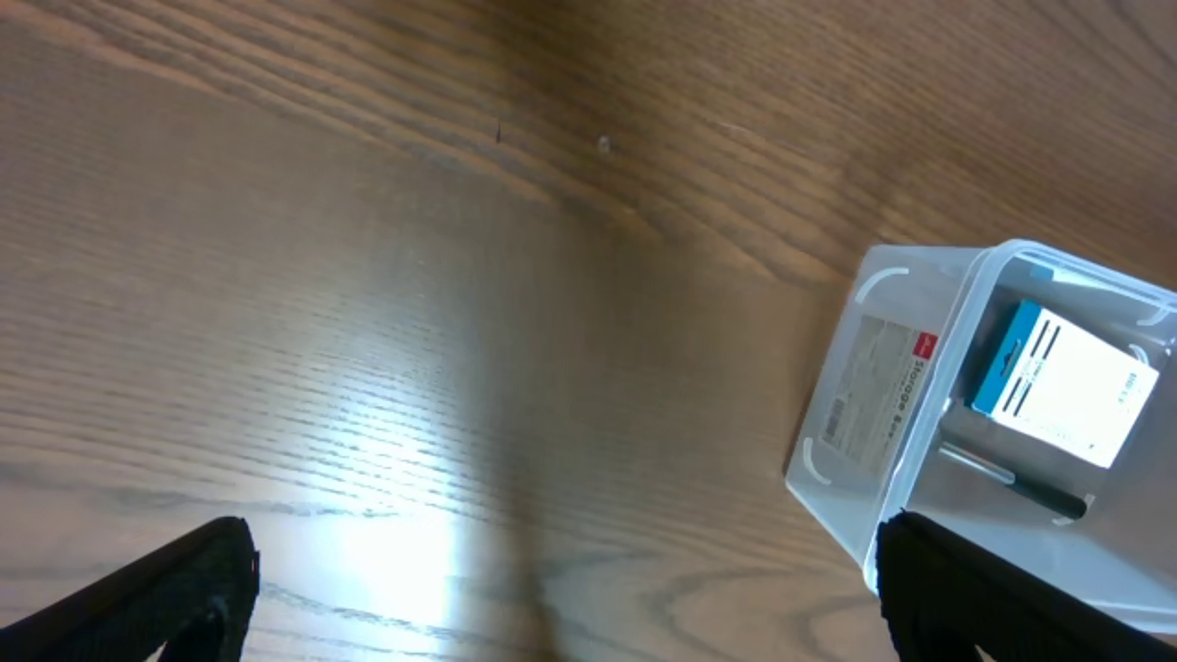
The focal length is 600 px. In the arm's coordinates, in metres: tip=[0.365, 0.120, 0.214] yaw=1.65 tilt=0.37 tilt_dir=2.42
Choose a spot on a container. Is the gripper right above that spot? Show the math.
Container: pixel (865, 414)
Spot straight below the gripper: (473, 311)
Offset right in the picture ≈ 0.204 m
Offset up in the picture ≈ -0.055 m
Picture right, in the arm's axes = (cos(yaw), sin(yaw)) = (cos(1.65), sin(1.65)) = (-0.079, 0.997)
Picture up, in the arm's axes = (-sin(yaw), cos(yaw)) = (-0.997, -0.079)
Move = offset right * picture right + offset up * picture up = 0.204 * (-0.079, 0.997) + (-0.055) * (-0.997, -0.079) = (0.039, 0.208) m
Target = tip + move = (0.365, 0.120) + (0.039, 0.208) = (0.404, 0.328) m
Length of the move = sqrt(0.039^2 + 0.208^2) = 0.212 m
Lined up (within 0.02 m)? 0.212 >= 0.02, so no
